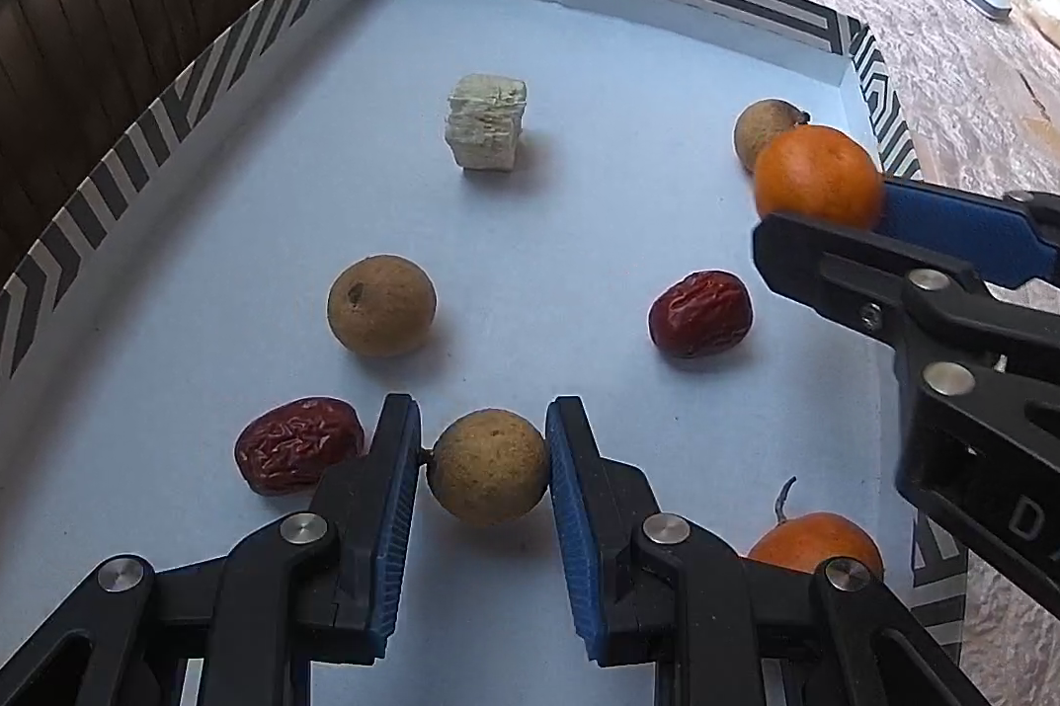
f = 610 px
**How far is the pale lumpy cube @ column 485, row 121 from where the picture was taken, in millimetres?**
165 millimetres

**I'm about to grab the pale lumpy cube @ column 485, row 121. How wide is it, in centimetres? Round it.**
2 centimetres

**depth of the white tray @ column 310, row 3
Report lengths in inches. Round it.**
8 inches

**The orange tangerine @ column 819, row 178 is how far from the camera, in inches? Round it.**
4 inches

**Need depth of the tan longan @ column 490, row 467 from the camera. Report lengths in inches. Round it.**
4 inches

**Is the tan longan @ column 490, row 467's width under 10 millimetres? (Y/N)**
N

